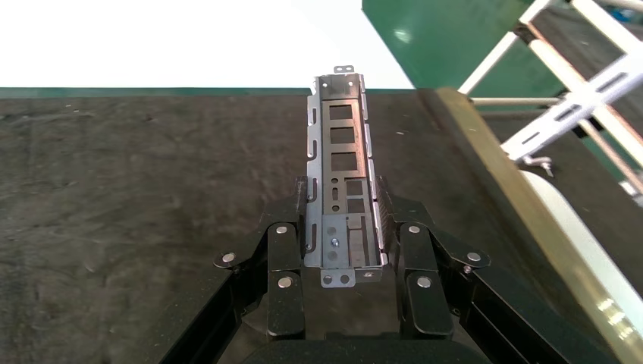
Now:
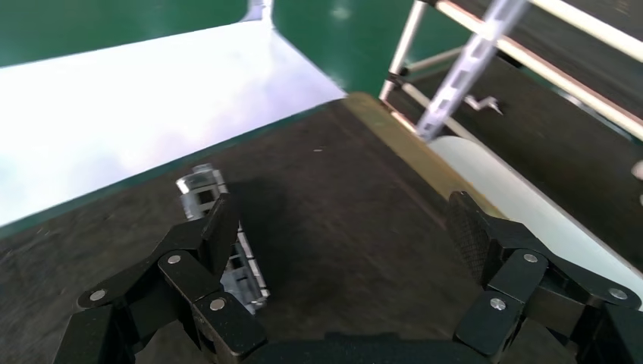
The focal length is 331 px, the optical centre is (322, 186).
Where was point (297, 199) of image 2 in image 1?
hidden
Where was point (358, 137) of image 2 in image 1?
[446, 135]
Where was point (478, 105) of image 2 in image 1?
[531, 161]
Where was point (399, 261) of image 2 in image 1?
hidden
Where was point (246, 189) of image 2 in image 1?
hidden
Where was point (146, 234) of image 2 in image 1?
[189, 154]
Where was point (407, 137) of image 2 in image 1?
[499, 154]
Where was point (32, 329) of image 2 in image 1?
[20, 214]
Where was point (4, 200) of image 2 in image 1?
[41, 63]
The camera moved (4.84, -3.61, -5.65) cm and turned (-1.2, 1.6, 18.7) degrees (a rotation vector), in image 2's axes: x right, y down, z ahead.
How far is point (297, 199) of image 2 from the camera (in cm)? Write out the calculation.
Same point in image 1: hidden, so can't triangulate
Depth ≈ 32.4 cm
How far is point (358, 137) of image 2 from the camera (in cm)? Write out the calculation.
Same point in image 1: (446, 135)
Lens distortion: small
With the camera's turn undone = (446, 135) rotated by (1.2, -1.6, -18.7) degrees = (412, 93)
Shift in x = 412 - 358 = 54 px
Pixels from centre = 412 - 322 = 90 px
Depth = (focal length · move right - pixels from centre · move ahead) / shift = (331 · 4.84 - 90 · (-5.65)) / 54 = (1602.04 - (-508.5)) / 54 = 2110.54 / 54 = 39.1 cm
